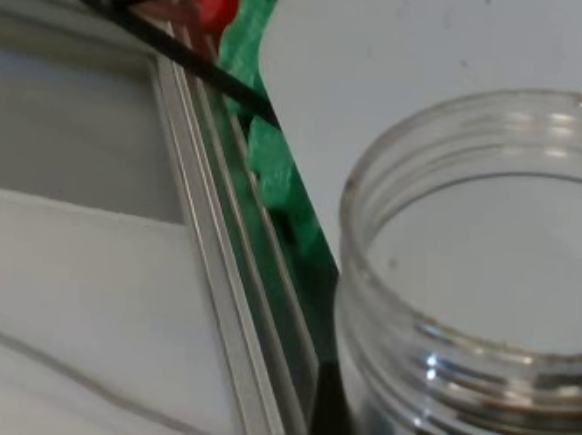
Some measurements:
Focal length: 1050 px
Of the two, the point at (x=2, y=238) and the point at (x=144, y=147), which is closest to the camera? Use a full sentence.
Of the point at (x=2, y=238) and the point at (x=144, y=147), the one in front from the camera's view is the point at (x=2, y=238).
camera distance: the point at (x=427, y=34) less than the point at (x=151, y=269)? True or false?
true
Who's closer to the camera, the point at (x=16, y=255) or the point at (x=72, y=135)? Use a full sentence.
Of the point at (x=72, y=135) and the point at (x=16, y=255), the one nearer the lens is the point at (x=16, y=255).
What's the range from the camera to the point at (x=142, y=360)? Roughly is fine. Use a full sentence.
The camera is separated from the point at (x=142, y=360) by 82 cm.
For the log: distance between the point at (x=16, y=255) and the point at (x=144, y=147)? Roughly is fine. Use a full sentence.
The direct distance between the point at (x=16, y=255) and the point at (x=144, y=147) works out to 23 cm.
